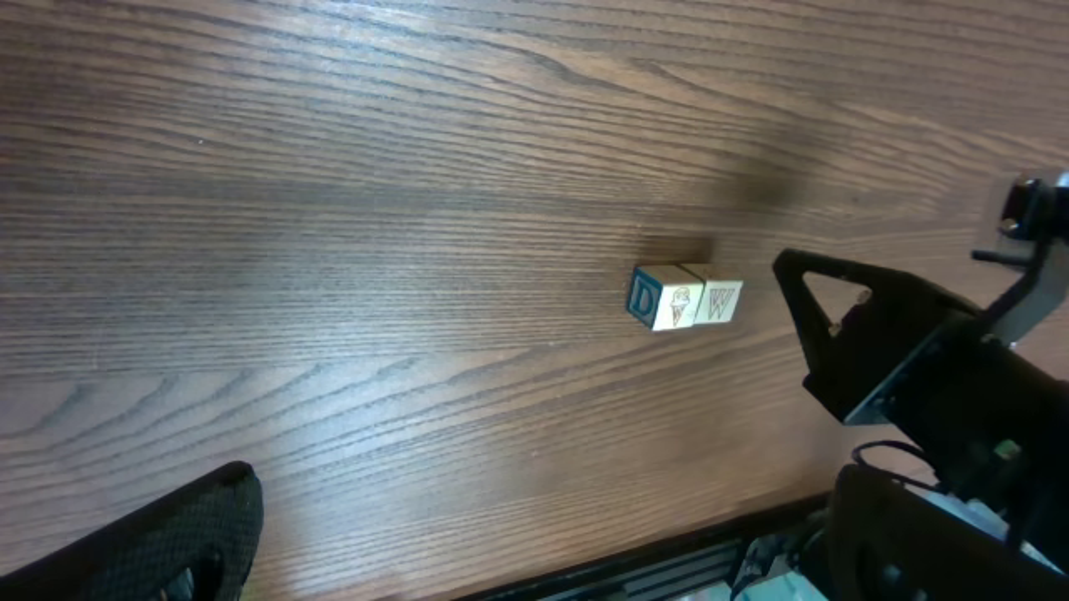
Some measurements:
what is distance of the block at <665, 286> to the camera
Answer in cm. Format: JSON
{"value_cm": 30.5}
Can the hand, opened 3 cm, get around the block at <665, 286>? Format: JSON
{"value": false}
